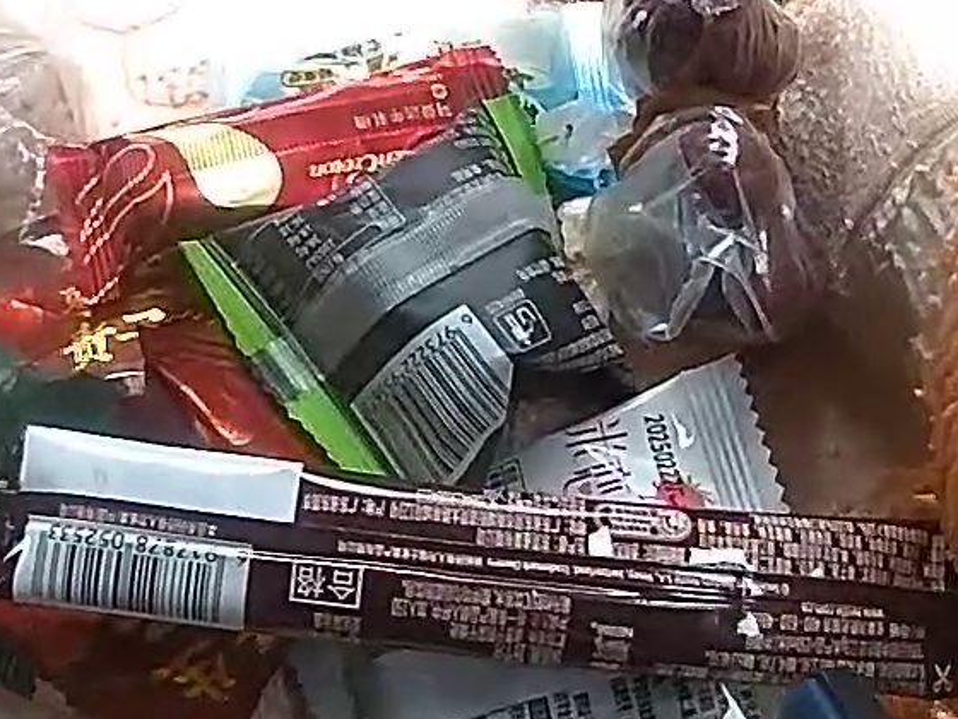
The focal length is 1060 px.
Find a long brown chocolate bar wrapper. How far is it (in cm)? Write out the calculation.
Pixel: (372, 564)
Edges: (465, 653), (478, 496)
Span in pixels = √((478 - 465)² + (653 - 496)²) = 158 px
Real span ≈ 2.1 cm
Distance from the camera = focal length · real span / span in pixels = 1060 · 2.1 / 158 = 14.1 cm
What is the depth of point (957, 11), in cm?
13.9
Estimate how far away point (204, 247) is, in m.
0.17
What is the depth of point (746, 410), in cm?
15.3
